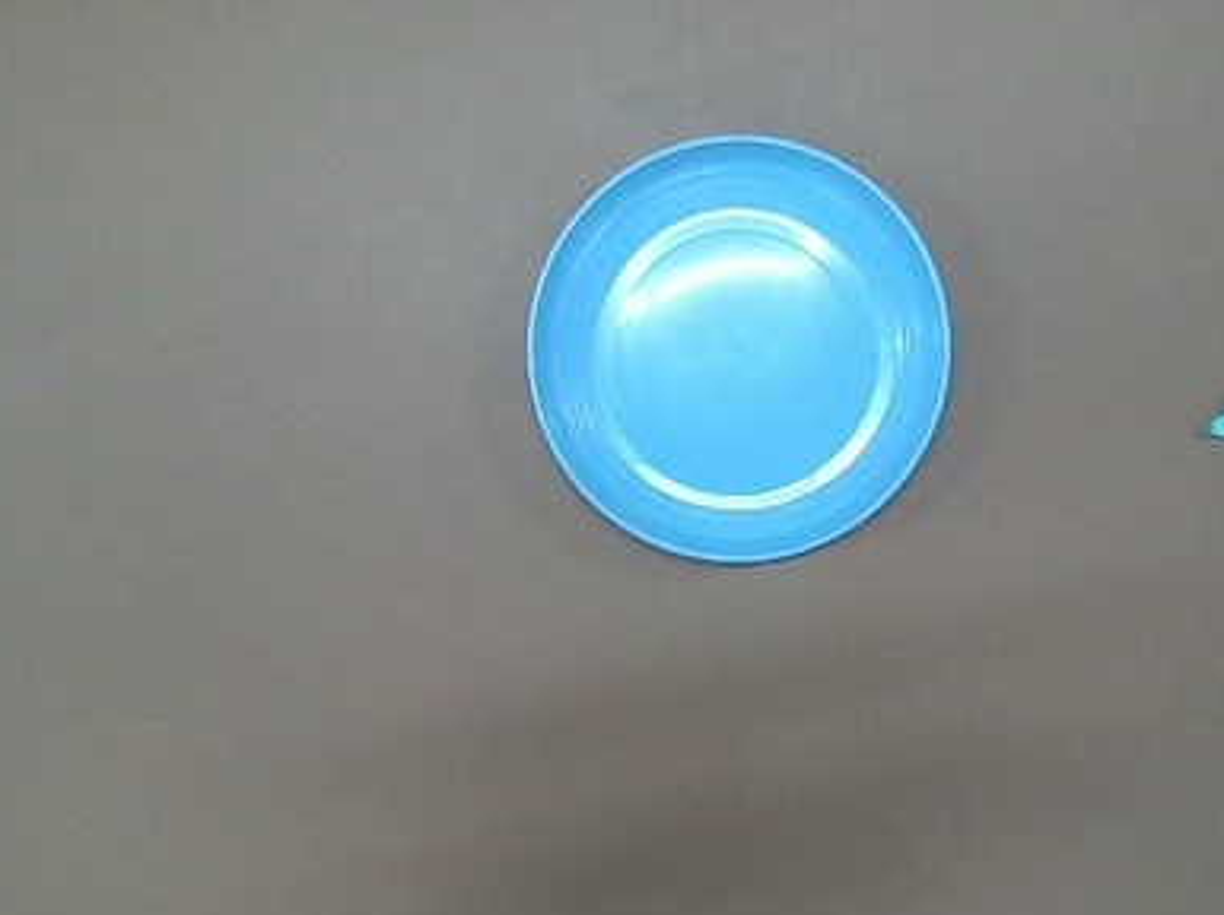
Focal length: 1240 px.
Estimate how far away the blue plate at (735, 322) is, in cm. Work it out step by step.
True span ~ 19.8 cm
Opposite edges: (739, 138), (739, 560)
Apparent span = 560 - 138 = 422 px
Depth = focal length * true span / apparent span = 1240 * 19.8 / 422 = 58.2 cm
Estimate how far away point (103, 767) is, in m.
0.623
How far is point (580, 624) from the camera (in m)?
0.615
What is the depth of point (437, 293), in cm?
59.3
